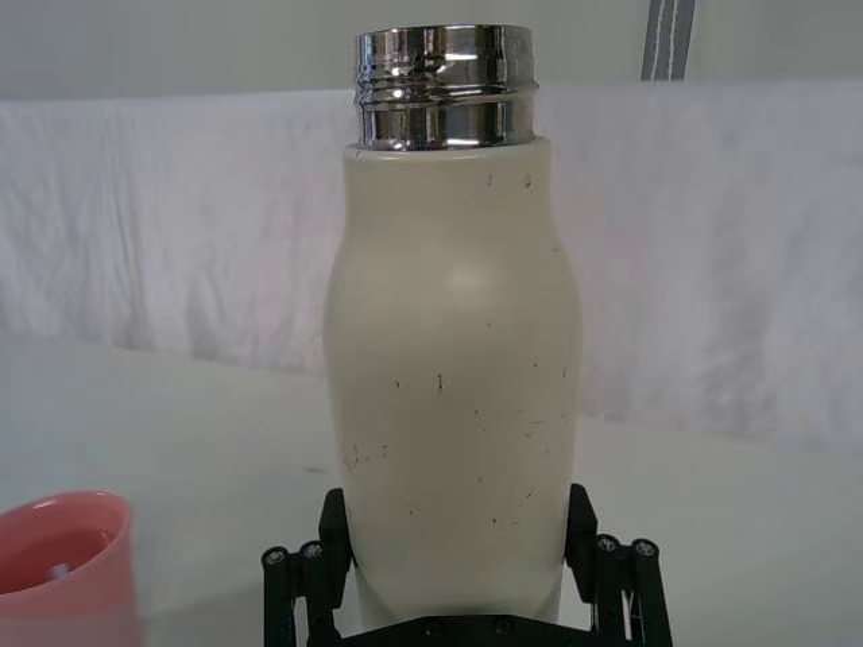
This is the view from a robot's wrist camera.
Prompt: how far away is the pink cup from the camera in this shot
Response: 0.211 meters

